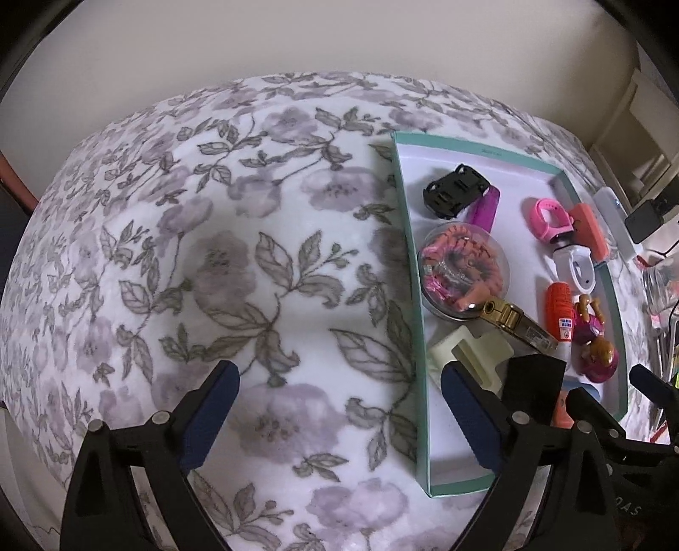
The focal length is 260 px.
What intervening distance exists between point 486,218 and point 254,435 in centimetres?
25.5

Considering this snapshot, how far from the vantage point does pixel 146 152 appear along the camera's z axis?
273mm

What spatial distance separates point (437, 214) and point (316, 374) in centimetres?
15.1

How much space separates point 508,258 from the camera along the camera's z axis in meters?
0.194

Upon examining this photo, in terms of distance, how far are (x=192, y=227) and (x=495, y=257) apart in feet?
0.851

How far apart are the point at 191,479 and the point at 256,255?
0.190 meters

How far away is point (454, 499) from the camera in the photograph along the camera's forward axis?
0.129 metres

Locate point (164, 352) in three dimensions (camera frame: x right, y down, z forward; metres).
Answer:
(-0.140, 0.050, 0.172)

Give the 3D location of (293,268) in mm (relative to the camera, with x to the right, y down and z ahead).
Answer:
(-34, -17, 196)

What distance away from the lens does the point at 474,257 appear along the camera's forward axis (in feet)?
0.546

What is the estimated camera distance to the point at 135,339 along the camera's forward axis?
175mm

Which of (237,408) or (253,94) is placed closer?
(237,408)

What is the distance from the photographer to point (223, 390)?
0.312ft

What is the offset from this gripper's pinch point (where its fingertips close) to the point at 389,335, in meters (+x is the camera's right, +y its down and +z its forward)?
(0.036, -0.004, 0.047)

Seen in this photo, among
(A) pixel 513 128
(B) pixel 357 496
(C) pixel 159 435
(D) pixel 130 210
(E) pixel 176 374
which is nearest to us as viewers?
(C) pixel 159 435

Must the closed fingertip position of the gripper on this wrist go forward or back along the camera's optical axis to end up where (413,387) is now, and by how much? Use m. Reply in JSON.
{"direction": "forward", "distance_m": 0.033}

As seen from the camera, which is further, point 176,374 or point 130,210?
point 130,210

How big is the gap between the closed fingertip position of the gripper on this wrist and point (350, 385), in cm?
4.5

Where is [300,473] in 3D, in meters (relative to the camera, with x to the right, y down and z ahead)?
(-0.026, 0.122, 0.143)

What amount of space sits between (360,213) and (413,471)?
0.672 feet

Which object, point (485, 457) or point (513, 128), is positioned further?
point (513, 128)

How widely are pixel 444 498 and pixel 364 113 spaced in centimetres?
39.6

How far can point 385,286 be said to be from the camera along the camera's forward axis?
0.190m

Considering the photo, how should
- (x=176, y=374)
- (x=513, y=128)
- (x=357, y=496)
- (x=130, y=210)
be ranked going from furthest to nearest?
(x=513, y=128), (x=130, y=210), (x=176, y=374), (x=357, y=496)

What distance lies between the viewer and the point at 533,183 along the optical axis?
23.1cm

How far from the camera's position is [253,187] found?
22.8 centimetres

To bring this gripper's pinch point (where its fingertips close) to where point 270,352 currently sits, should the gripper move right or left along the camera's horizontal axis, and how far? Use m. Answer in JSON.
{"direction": "left", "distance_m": 0.047}
